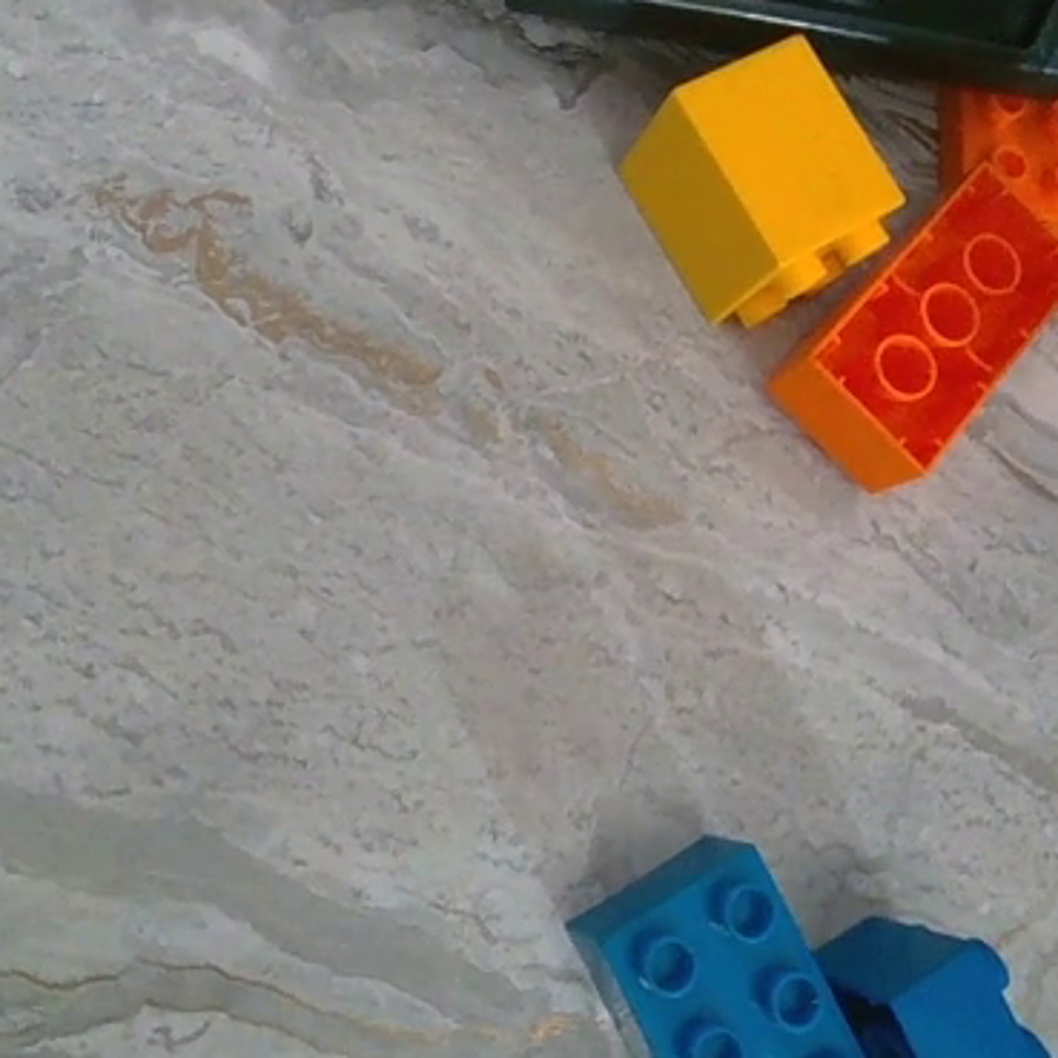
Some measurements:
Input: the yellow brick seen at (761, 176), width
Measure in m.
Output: About 0.043 metres.
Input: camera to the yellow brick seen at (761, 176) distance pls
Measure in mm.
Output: About 205 millimetres.
